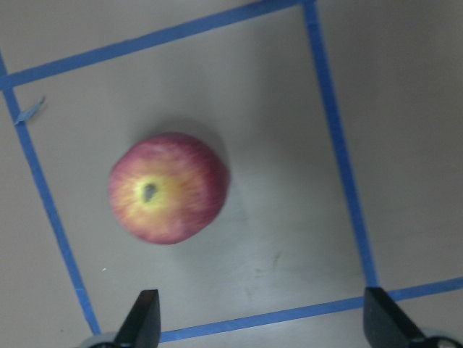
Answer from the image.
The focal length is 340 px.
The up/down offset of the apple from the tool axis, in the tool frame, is 4.6 cm up.
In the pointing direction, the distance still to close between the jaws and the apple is 6.7 cm.
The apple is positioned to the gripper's left.
